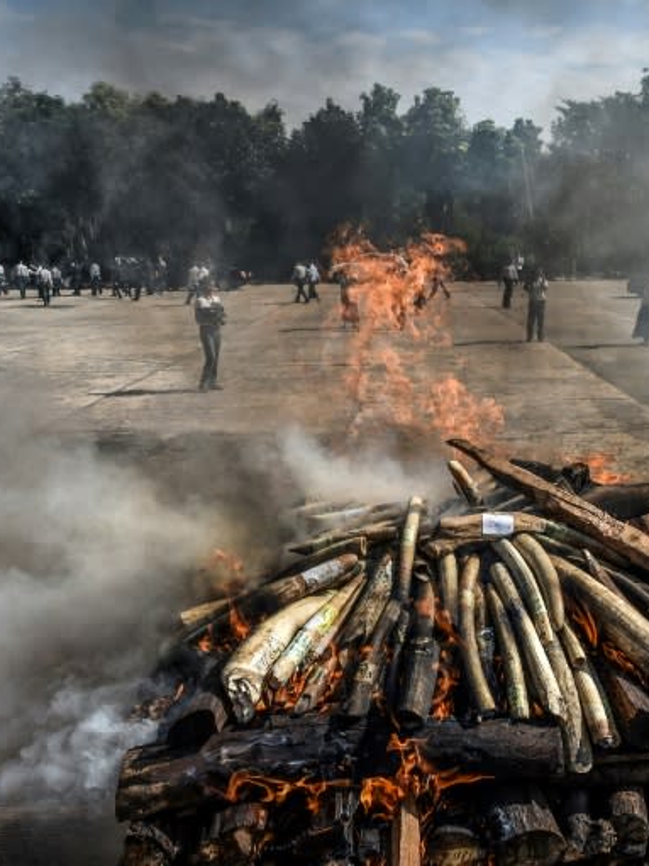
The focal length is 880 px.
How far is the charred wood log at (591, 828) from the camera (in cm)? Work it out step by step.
Edges: (585, 791), (585, 862)
Physical size ~ 26.5 cm
Apparent size = 862 - 791 = 71 px
Distance = focal length * physical size / apparent size = 880 * 26.5 / 71 = 328.5 cm
